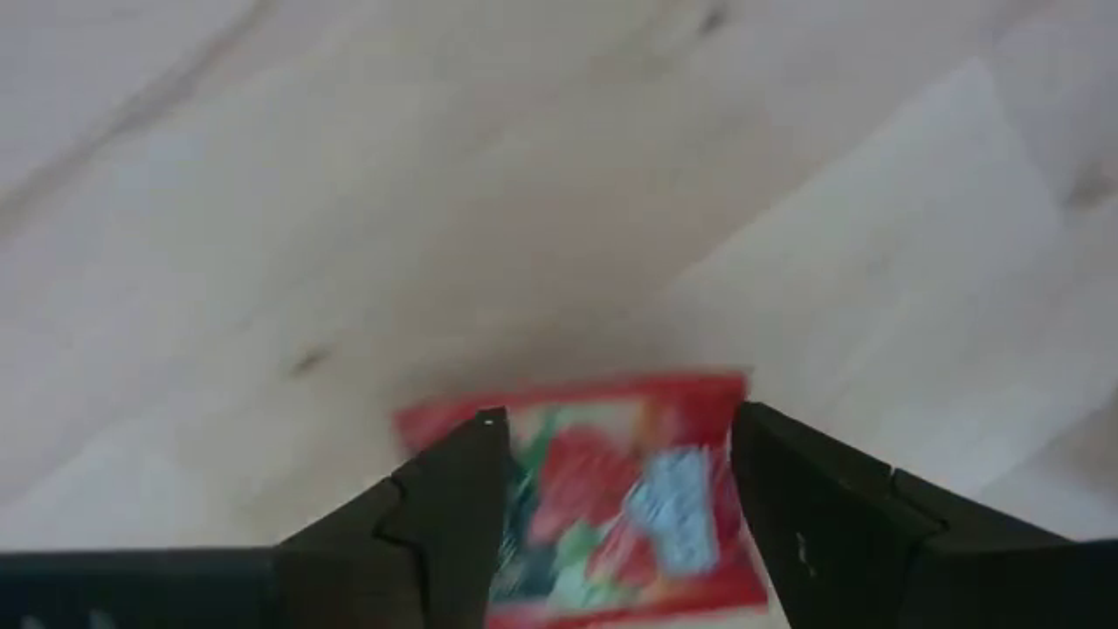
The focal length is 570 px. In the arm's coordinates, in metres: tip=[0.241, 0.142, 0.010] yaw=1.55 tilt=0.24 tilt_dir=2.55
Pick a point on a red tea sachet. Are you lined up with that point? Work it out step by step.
Red tea sachet: pixel (610, 498)
Going straight down, the gripper lands at: (596, 391)
Offset right in the picture ≈ 0.002 m
Offset up in the picture ≈ -0.023 m
Picture right, in the arm's axes = (cos(yaw), sin(yaw)) = (cos(1.55), sin(1.55)) = (0.021, 1.000)
Picture up, in the arm's axes = (-sin(yaw), cos(yaw)) = (-1.000, 0.021)
Move = offset right × picture right + offset up × picture up = 0.002 × (0.021, 1.000) + (-0.023) × (-1.000, 0.021) = (0.023, 0.002) m
Target = tip + move = (0.241, 0.142) + (0.023, 0.002) = (0.264, 0.144) m
Distance to move = √(0.023² + 0.002²) = 0.023 m
Lined up (within 0.02 m)? 0.023 ≥ 0.02, so no
